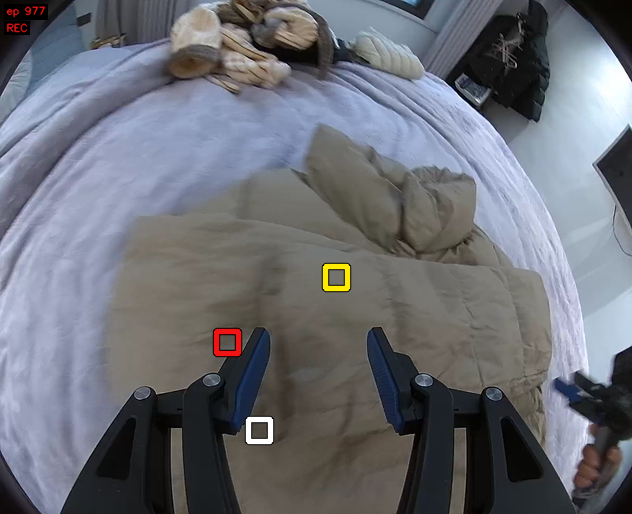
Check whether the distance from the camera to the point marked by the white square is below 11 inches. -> Yes.
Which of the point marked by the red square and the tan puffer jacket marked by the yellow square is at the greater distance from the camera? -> The tan puffer jacket marked by the yellow square.
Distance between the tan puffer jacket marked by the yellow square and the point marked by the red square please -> 3.7 inches.
